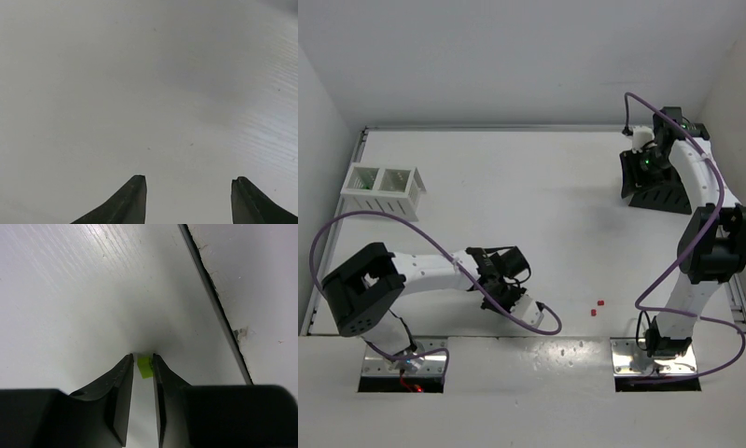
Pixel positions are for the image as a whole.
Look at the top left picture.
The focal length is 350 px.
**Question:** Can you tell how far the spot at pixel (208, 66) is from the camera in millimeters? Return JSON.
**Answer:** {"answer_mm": 276}

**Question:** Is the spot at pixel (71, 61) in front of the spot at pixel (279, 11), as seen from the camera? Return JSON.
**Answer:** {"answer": false}

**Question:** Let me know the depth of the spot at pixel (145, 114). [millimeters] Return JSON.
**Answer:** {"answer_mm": 312}

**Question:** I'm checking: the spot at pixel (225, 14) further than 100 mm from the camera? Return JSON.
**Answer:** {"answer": true}

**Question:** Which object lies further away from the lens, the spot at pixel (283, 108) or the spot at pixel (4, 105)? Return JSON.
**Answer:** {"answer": "spot at pixel (4, 105)"}

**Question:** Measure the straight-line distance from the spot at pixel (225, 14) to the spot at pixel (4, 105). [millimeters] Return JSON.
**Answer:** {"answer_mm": 226}

